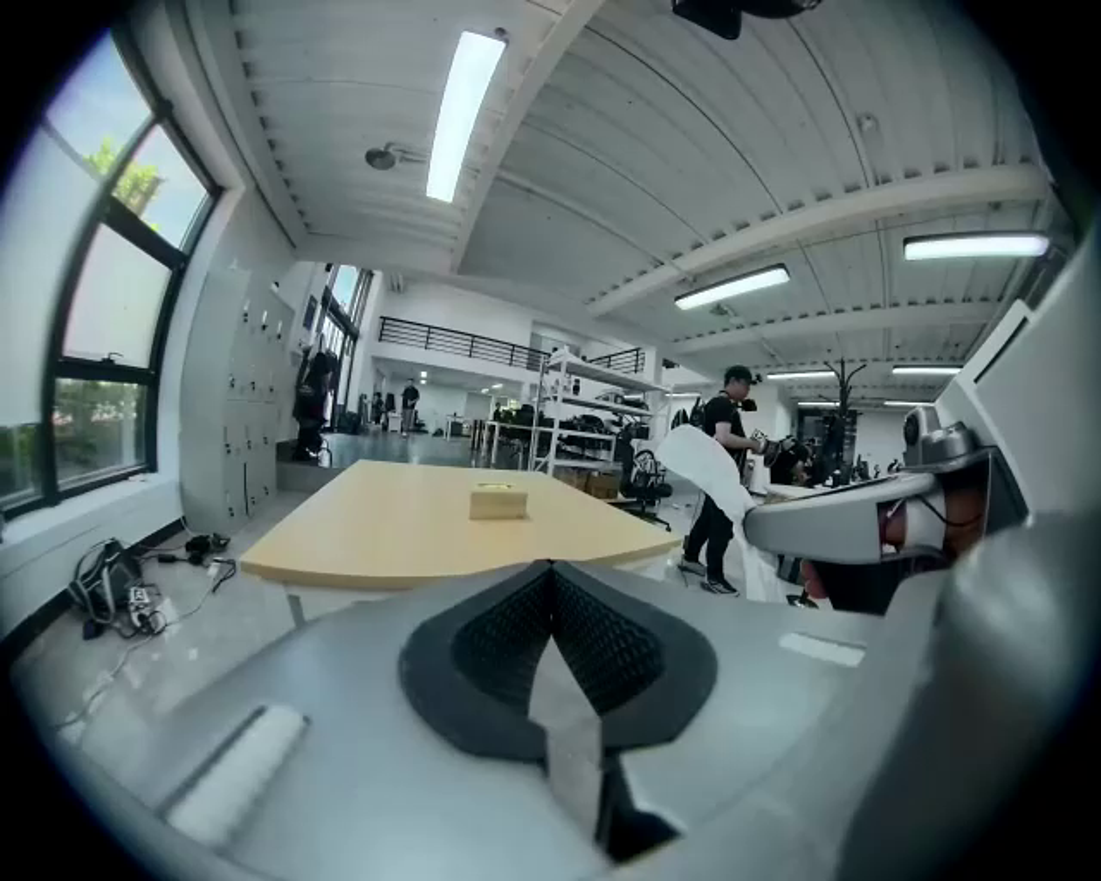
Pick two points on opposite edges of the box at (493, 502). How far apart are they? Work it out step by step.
Physical size ≈ 15.5 cm
Opposite edges: (470, 502), (527, 502)
Apparent size = 527 - 470 = 57 px
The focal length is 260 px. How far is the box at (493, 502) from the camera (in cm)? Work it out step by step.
Depth = focal length × physical size / apparent size = 260 × 15.5 / 57 = 70.7 cm
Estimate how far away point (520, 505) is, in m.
0.710
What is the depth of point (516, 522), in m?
0.682
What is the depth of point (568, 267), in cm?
262.8
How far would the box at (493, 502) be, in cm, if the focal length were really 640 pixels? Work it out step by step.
Depth = focal length × physical size / apparent size = 640 × 15.5 / 57 = 174.0 cm
